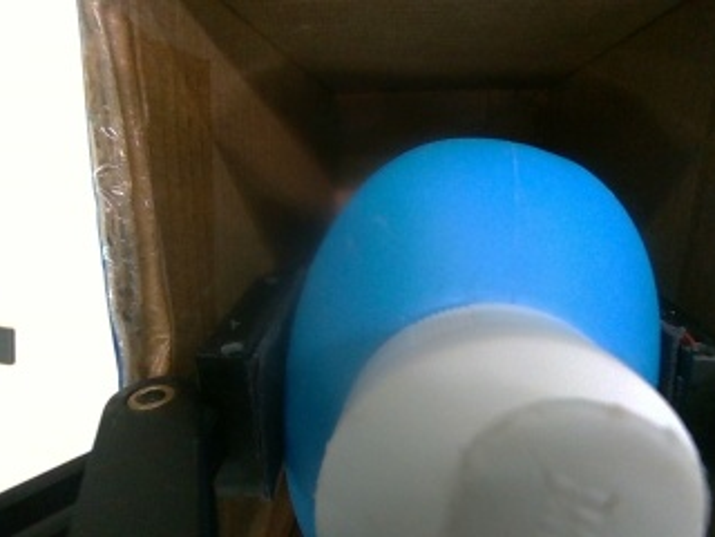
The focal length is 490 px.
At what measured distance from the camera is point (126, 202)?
0.058m

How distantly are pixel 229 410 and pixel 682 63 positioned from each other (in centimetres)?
9.4

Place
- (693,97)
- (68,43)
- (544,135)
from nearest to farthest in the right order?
1. (693,97)
2. (544,135)
3. (68,43)

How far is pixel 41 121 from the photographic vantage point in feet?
0.815

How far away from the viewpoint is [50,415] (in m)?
0.276

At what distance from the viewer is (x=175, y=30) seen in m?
0.065

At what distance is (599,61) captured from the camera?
5.36 inches

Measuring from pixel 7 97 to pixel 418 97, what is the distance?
0.201 m

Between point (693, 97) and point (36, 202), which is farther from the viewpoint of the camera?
point (36, 202)

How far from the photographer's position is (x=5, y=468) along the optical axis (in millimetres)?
286

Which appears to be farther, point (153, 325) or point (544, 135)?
point (544, 135)

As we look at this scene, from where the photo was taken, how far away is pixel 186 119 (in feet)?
0.224

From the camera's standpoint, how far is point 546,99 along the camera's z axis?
0.661 feet

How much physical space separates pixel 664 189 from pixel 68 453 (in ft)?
1.032

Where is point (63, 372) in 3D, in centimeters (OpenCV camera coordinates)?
(-15.7, 5.6, 27.1)

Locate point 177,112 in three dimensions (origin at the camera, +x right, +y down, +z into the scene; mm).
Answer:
(-24, -21, 66)
